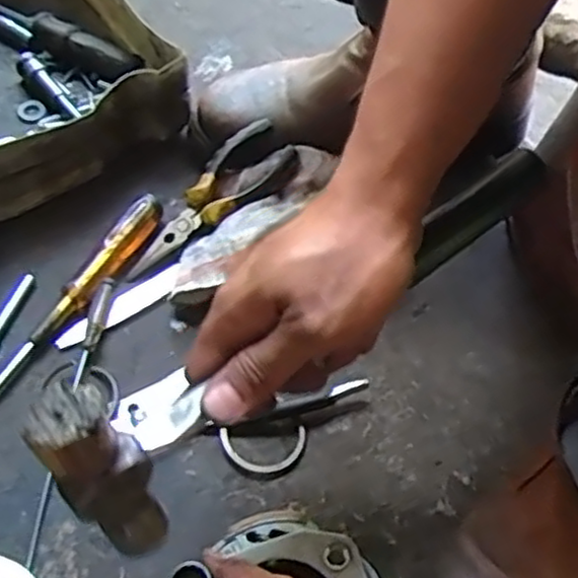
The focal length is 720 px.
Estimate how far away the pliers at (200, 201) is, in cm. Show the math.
Edges: (124, 281), (287, 146)
Real size across the line of sight ≈ 16.1 cm
Apparent size = sqrt((287 - 124)^2 + (281 - 146)^2) = 212 px
Distance from the camera = focal length * real size / apparent size = 720 * 16.1 / 212 = 54.7 cm
